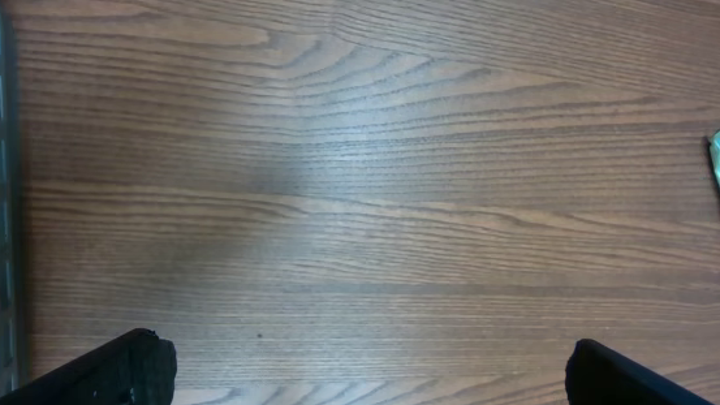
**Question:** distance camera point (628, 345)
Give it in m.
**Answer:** 0.437 metres

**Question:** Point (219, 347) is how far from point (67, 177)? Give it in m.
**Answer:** 0.167 metres

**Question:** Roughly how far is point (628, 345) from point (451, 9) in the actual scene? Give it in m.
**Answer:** 0.385 metres

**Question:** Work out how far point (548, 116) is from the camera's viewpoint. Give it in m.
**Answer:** 0.377 metres

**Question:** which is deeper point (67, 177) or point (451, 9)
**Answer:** Point (451, 9)

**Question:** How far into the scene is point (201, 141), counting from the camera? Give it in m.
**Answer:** 0.314 metres

